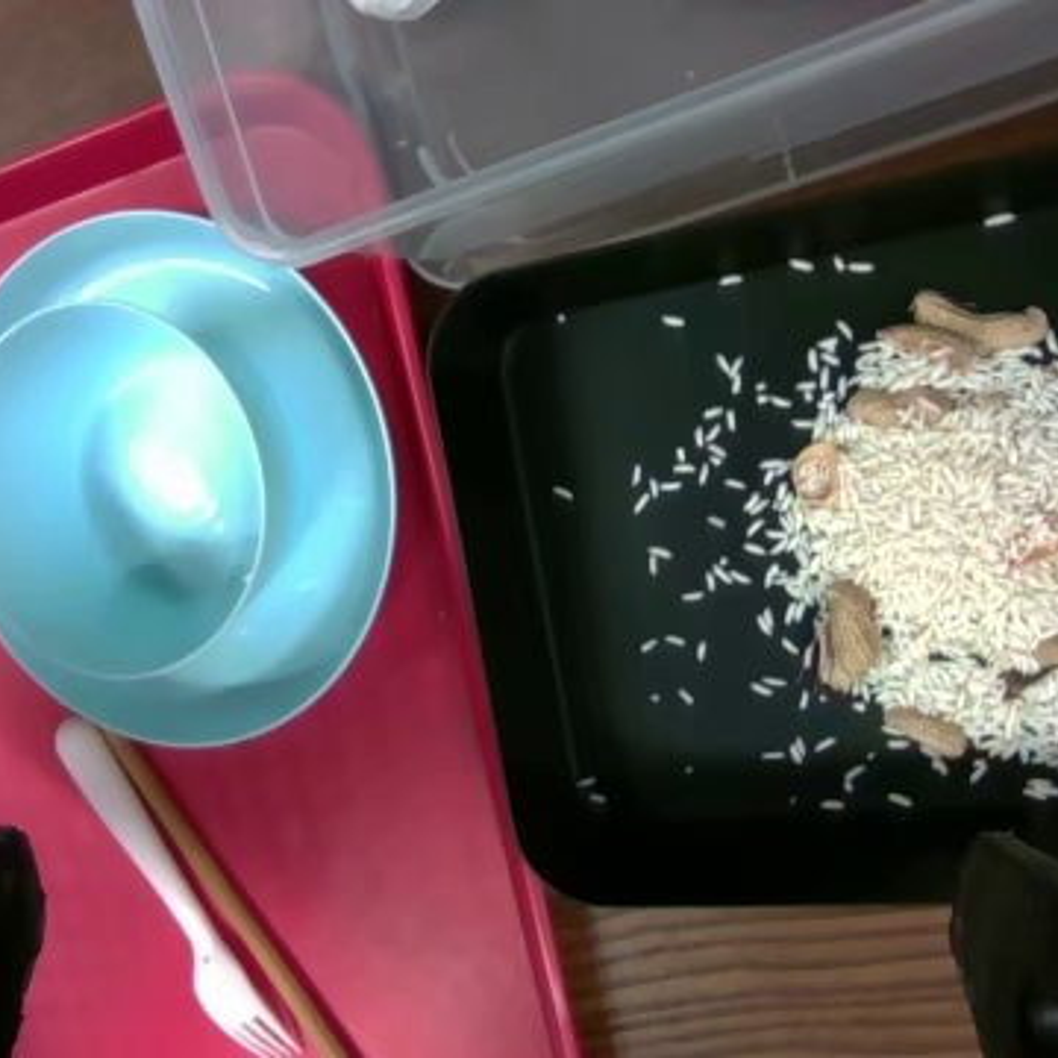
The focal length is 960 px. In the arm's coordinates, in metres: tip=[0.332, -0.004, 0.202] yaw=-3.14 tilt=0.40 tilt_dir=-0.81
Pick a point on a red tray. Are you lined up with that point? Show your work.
Red tray: at (345, 809)
Going straight down, the gripper lands at: (689, 549)
Gap right in the picture ≈ -0.120 m
Gap up in the picture ≈ -0.104 m
Picture right, in the arm's axes = (cos(yaw), sin(yaw)) = (cos(-3.14), sin(-3.14)) = (-1.000, -0.002)
Picture up, in the arm's axes = (-sin(yaw), cos(yaw)) = (0.002, -1.000)
Move = gap right · picture right + gap up · picture up = -0.120 · (-1.000, -0.002) + (-0.104) · (0.002, -1.000) = (0.120, 0.104) m
Target = tip + move = (0.332, -0.004) + (0.120, 0.104) = (0.452, 0.100) m
Length of the move = √(0.120² + 0.104²) = 0.159 m
Lined up (within 0.02 m)? 0.159 ≥ 0.02, so no
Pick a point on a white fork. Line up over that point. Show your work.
White fork: at (221, 985)
Going straight down, the gripper lands at: (689, 549)
Gap right in the picture ≈ -0.171 m
Gap up in the picture ≈ -0.181 m
Picture right, in the arm's axes = (cos(yaw), sin(yaw)) = (cos(-3.14), sin(-3.14)) = (-1.000, -0.002)
Picture up, in the arm's axes = (-sin(yaw), cos(yaw)) = (0.002, -1.000)
Move = gap right · picture right + gap up · picture up = -0.171 · (-1.000, -0.002) + (-0.181) · (0.002, -1.000) = (0.171, 0.181) m
Target = tip + move = (0.332, -0.004) + (0.171, 0.181) = (0.503, 0.177) m
Length of the move = √(0.171² + 0.181²) = 0.249 m
Lined up to begin with (within 0.02 m)? 0.249 ≥ 0.02, so no
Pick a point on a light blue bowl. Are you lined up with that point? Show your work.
Light blue bowl: at (148, 263)
Going straight down, the gripper lands at: (689, 549)
Gap right in the picture ≈ -0.184 m
Gap up in the picture ≈ 0.090 m
Picture right, in the arm's axes = (cos(yaw), sin(yaw)) = (cos(-3.14), sin(-3.14)) = (-1.000, -0.002)
Picture up, in the arm's axes = (-sin(yaw), cos(yaw)) = (0.002, -1.000)
Move = gap right · picture right + gap up · picture up = -0.184 · (-1.000, -0.002) + 0.090 · (0.002, -1.000) = (0.184, -0.090) m
Target = tip + move = (0.332, -0.004) + (0.184, -0.090) = (0.516, -0.094) m
Length of the move = √(0.184² + (-0.090)²) = 0.205 m
Lined up (within 0.02 m)? 0.205 ≥ 0.02, so no
